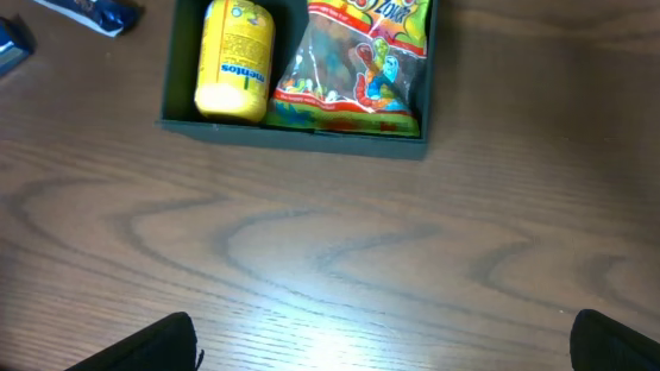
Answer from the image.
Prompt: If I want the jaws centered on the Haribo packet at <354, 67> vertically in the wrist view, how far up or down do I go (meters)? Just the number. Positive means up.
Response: +0.039

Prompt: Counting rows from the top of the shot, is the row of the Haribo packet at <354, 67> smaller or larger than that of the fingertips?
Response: Smaller

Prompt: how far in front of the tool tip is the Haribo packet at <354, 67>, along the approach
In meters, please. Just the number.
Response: 0.260

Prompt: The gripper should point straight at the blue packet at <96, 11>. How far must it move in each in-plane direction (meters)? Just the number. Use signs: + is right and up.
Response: (-0.256, +0.084)

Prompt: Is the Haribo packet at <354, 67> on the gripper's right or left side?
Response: left

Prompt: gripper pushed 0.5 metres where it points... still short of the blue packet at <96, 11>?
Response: No

